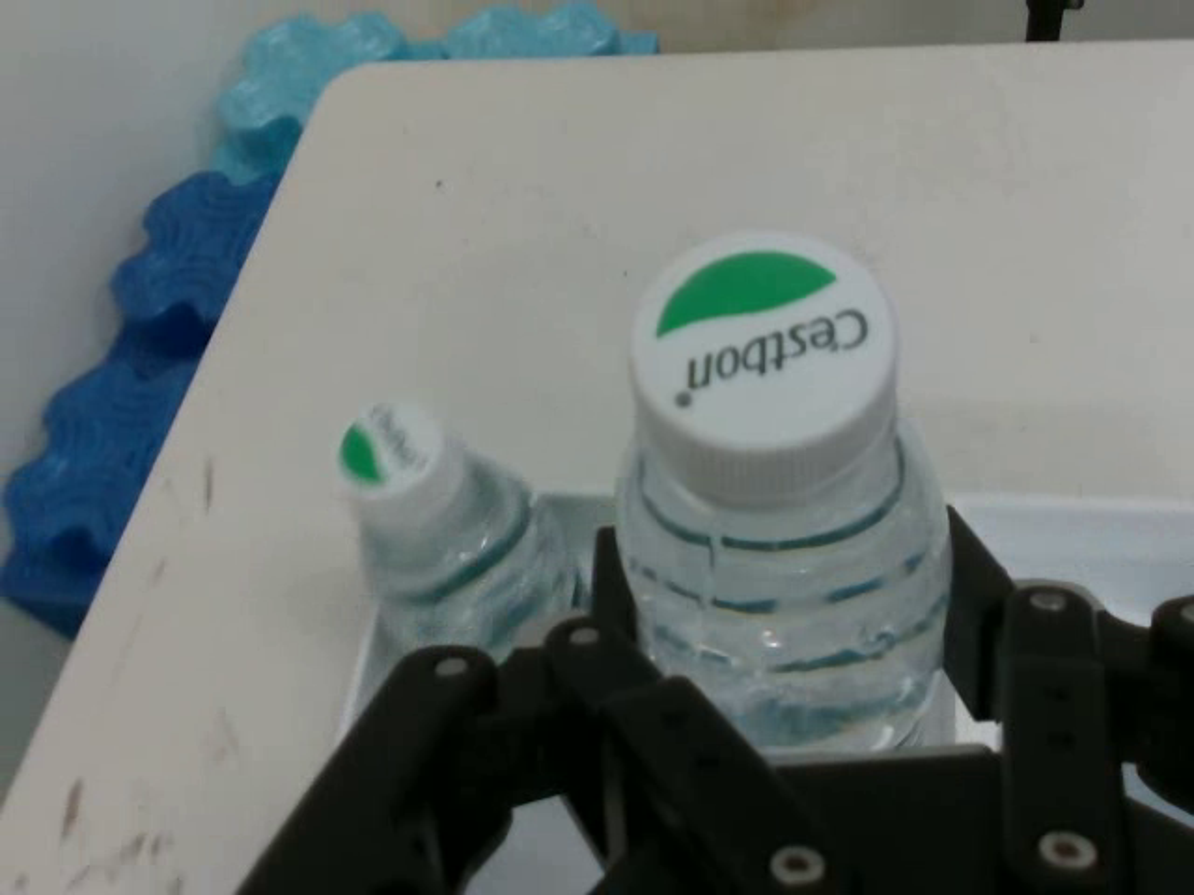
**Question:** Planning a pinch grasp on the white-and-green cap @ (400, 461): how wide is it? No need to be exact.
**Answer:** Roughly 3cm.

